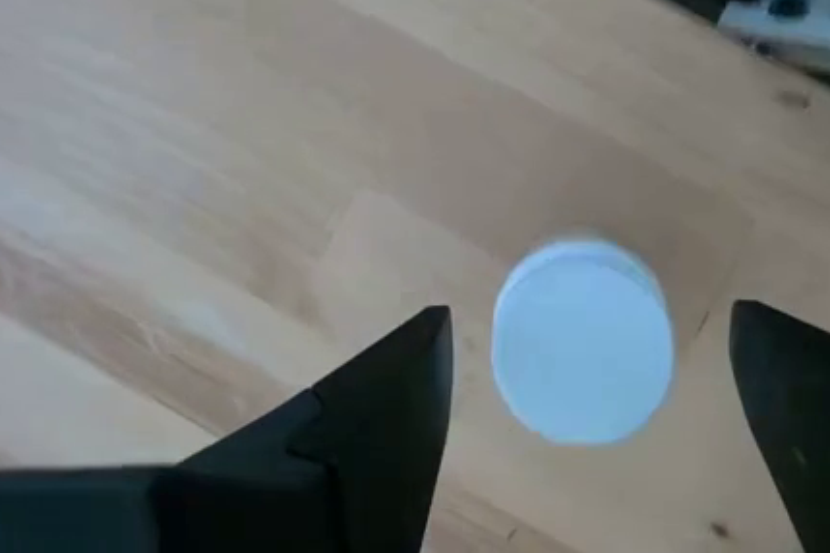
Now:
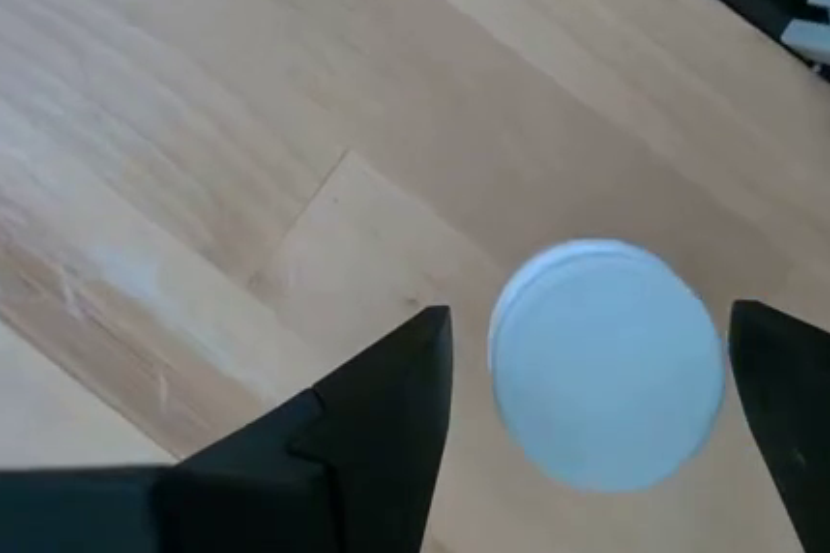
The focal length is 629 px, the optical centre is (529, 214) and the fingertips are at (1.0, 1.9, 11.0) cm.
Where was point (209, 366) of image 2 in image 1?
[274, 384]
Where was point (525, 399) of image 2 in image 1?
[517, 378]
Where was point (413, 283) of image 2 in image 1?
[426, 290]
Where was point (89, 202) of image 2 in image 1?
[153, 262]
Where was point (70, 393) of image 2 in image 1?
[169, 421]
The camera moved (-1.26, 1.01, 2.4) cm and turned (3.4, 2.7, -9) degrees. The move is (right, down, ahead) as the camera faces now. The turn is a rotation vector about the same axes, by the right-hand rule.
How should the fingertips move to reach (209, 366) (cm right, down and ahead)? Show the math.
In image 1: (274, 384)
Lens distortion: small, but the point shifts too little to triangulate reliably
Estimated depth: about 16.5 cm
Right of the camera = (x - centre x) * depth / focal length = (209 - 529) * 16.5 / 629 = -8.4 cm
Down from the camera = (y - centre y) * depth / focal length = (366 - 214) * 16.5 / 629 = 4.0 cm
Offset = (right, down, depth) - fingertips = (-8.4, 4.0, 16.5) - (1.0, 1.9, 11.0) = (-9.4, 2.1, 5.5) cm
Between the fingers? no
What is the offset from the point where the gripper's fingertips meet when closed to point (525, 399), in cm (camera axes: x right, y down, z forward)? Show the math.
In image 1: (517, 378)
Lens distortion: small
Corrected for the turn = (517, 378) rotated by (-3.4, -2.7, 9) degrees = (458, 413)
Disparity in x = 458 - 525 = -67 px
Pixels from centre = 458 - 529 = -71 px
Depth = (focal length * move right - pixels from centre * move ahead) / disparity = (629 * (-1.26) - (-71) * 2.4) / (-67) = (-792.54 - (-170.4)) / (-67) = -622.14 / (-67) = 9.3 cm
Right of the camera = (x - centre x) * depth / focal length = (525 - 529) * 9.3 / 629 = -0.1 cm
Down from the camera = (y - centre y) * depth / focal length = (399 - 214) * 9.3 / 629 = 2.7 cm
Offset = (right, down, depth) - fingertips = (-0.1, 2.7, 9.3) - (1.0, 1.9, 11.0) = (-1.1, 0.8, -1.7) cm
Between the fingers? yes
